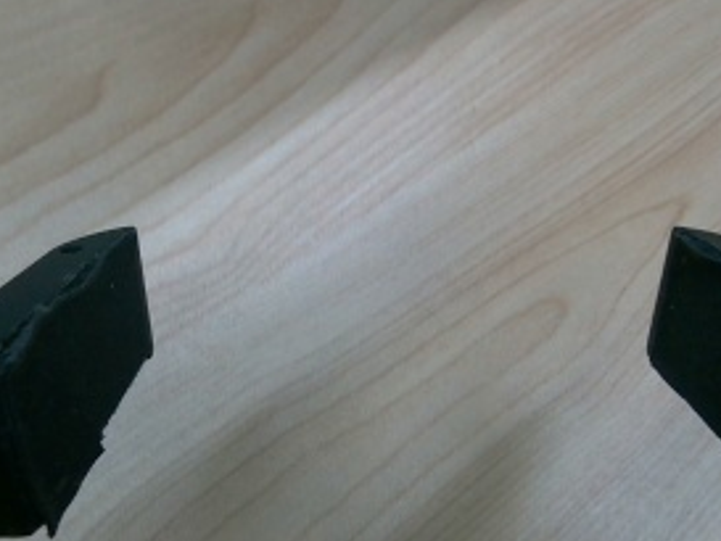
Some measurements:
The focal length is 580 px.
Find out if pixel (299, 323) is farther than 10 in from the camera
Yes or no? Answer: no
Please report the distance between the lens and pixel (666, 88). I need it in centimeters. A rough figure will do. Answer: About 18 cm from the camera.
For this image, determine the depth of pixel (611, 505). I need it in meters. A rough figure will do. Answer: About 0.12 m.
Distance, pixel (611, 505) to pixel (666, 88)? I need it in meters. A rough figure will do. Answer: 0.13 m or so.
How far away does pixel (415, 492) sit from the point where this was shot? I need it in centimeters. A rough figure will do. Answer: 12 cm or so.
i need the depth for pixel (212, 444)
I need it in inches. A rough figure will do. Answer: 5 in.
